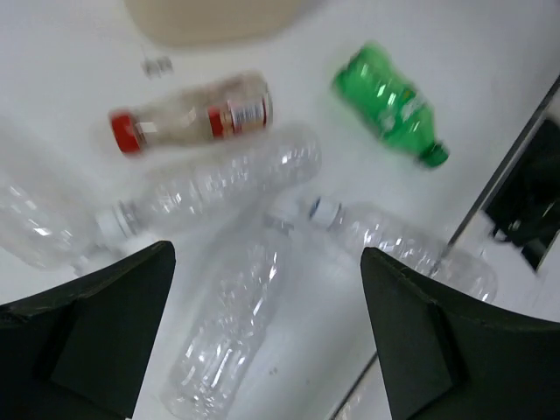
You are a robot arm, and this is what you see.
true length of the green bottle: 158 mm
width of the white cap located at (324,212) in scene: 28 mm
